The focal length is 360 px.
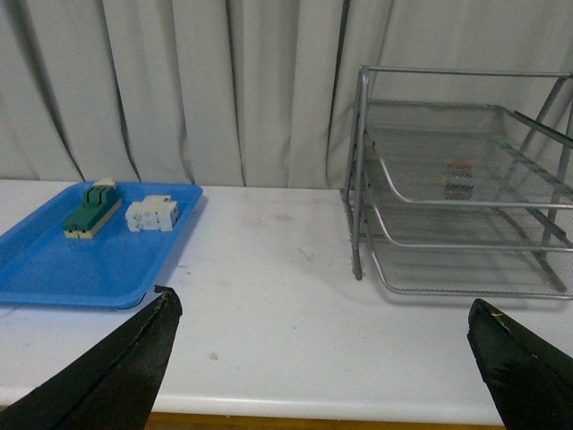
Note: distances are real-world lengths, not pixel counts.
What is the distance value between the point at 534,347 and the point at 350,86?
59.7 cm

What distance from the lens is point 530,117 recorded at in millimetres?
635

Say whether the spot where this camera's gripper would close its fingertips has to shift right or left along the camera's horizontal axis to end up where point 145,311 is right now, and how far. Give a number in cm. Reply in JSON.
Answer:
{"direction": "left", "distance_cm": 4.3}

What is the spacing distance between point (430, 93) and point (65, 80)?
25.23 inches

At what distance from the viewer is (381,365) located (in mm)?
384

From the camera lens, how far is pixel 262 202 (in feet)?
2.265

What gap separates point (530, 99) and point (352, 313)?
0.512 meters

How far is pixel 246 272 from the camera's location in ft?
1.688

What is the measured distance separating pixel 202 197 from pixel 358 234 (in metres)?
0.336

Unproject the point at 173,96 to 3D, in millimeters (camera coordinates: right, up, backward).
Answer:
(-200, 219, -630)

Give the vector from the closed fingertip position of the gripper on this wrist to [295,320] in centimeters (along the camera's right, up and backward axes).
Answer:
(0.3, -10.1, -33.6)

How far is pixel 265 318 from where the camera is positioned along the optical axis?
0.440 meters

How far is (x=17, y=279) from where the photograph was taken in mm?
494

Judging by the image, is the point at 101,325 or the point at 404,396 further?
the point at 101,325

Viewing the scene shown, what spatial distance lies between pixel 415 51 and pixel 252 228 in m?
0.400

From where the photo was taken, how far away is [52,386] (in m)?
0.064

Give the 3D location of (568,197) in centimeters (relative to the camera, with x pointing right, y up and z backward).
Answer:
(38.5, 3.1, -48.2)

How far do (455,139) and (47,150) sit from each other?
2.607 feet

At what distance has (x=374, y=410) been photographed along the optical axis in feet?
1.131

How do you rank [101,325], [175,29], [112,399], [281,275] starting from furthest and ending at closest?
[175,29] > [281,275] > [101,325] > [112,399]

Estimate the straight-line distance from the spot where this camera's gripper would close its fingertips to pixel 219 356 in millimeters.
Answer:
326

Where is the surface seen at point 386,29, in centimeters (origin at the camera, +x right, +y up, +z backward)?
(16.0, 30.7, -56.9)

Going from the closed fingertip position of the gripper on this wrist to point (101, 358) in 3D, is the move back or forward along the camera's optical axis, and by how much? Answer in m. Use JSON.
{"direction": "back", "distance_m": 0.031}

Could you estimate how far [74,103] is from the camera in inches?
25.44

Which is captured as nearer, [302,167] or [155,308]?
[155,308]

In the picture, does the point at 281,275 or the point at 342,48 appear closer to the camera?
the point at 281,275

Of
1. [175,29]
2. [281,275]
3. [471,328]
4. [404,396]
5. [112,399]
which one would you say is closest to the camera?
[112,399]
